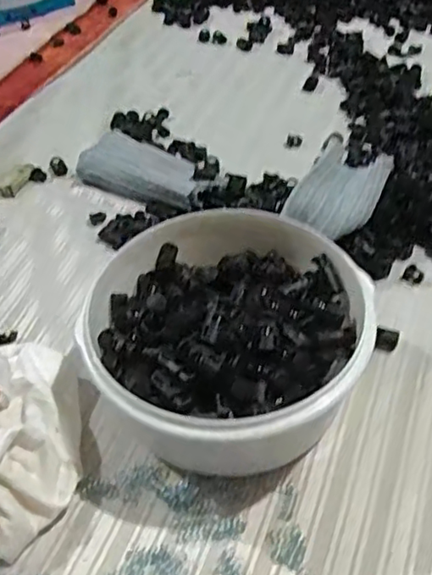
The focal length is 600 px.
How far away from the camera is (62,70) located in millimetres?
719

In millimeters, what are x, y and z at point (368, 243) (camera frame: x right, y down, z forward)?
(110, -32, 441)

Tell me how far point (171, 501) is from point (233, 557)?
0.149 feet

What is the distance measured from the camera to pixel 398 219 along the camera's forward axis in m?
0.46

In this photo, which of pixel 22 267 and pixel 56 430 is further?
pixel 22 267

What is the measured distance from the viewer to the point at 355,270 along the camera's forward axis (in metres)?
0.35

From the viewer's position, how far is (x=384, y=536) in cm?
32.1

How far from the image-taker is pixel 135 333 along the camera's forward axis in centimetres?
34.2

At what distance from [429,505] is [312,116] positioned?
1.307ft

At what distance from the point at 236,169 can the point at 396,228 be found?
15.6 cm

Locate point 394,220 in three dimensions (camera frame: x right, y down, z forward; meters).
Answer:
(0.135, -0.051, 0.463)

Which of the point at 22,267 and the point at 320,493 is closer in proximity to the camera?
the point at 320,493

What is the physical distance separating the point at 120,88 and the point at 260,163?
0.701 feet

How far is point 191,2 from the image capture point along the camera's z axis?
80.8 cm

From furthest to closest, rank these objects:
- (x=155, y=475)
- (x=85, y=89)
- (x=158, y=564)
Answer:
(x=85, y=89) > (x=155, y=475) > (x=158, y=564)

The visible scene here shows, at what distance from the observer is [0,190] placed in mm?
539

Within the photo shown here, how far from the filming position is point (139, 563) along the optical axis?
1.037 feet

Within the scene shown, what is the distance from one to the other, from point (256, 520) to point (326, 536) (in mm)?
38

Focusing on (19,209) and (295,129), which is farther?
(295,129)

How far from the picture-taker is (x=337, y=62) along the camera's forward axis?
666 millimetres

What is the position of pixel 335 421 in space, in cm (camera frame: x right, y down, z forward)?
(7.2, 8.1, 36.6)

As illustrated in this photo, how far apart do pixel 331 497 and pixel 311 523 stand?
0.02 metres

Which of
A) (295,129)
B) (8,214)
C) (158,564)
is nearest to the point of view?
(158,564)
